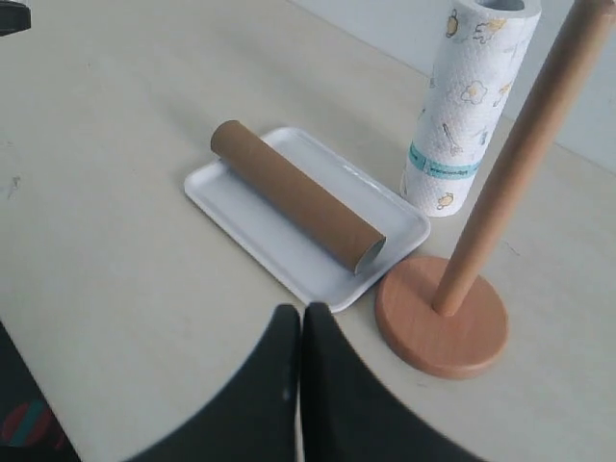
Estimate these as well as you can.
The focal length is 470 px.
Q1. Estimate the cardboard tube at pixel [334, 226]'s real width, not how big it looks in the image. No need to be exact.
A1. around 5 cm

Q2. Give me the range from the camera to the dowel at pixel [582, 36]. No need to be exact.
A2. around 26 cm

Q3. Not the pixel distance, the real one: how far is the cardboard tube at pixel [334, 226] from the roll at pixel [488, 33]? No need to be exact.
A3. around 23 cm

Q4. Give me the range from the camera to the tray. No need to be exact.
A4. around 51 cm

